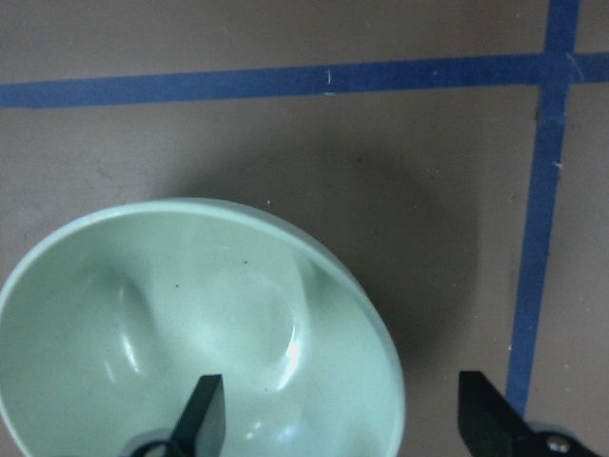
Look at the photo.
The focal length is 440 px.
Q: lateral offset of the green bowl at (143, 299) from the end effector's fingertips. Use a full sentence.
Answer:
Taken left-right from the claw, the green bowl at (143, 299) is located 8.1cm to the left.
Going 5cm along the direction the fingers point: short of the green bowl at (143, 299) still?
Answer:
No
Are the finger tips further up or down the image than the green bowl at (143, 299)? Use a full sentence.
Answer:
In the image, the finger tips appear further down.
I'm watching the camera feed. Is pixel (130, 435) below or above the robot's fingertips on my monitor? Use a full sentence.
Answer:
Pixel (130, 435) appears below the robot's fingertips in the picture.
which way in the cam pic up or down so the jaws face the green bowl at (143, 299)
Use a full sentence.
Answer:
In the camera picture, the vertical way to aim at the green bowl at (143, 299) is up.
